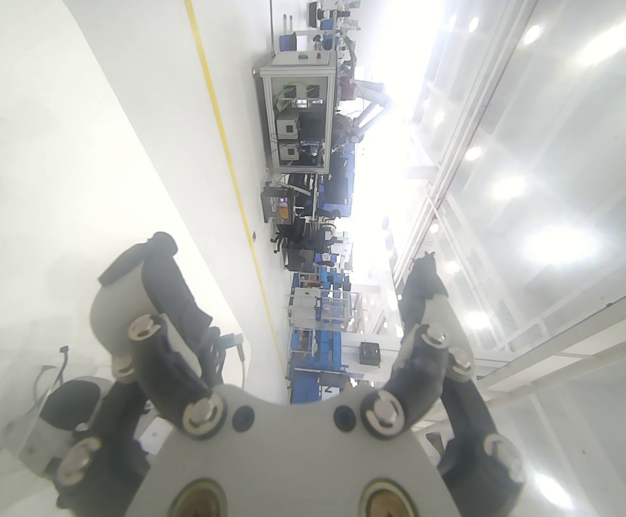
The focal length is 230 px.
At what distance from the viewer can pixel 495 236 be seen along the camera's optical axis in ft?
14.884

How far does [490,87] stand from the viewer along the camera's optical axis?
15.021 ft

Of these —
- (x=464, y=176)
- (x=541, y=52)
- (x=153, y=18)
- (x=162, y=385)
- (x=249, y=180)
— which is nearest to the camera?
(x=162, y=385)

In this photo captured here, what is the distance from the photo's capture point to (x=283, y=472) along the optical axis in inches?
2.16

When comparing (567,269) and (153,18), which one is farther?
(567,269)

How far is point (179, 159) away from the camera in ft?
4.490

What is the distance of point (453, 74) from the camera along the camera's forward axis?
541.3 centimetres

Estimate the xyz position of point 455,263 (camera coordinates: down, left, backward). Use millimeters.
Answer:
(93, -3226, -5578)

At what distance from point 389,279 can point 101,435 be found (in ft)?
22.787

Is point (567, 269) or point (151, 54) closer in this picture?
point (151, 54)

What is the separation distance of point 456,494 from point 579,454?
18.295 ft

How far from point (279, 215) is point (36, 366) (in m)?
3.339

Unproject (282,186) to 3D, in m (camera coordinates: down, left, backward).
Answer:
(-1.024, 0.439, -3.255)

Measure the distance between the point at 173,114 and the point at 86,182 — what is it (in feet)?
4.299

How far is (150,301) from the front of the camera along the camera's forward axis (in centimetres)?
8.1

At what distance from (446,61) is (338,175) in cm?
467.1

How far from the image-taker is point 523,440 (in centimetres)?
426.8

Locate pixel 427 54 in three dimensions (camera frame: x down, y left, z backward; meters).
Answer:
(-4.954, -2.774, -5.723)

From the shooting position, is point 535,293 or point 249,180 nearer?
point 249,180

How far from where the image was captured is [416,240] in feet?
21.442

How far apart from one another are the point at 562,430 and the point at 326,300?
4.182 m

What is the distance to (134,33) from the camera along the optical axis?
3.233 ft

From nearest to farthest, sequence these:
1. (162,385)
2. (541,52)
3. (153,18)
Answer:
(162,385), (153,18), (541,52)
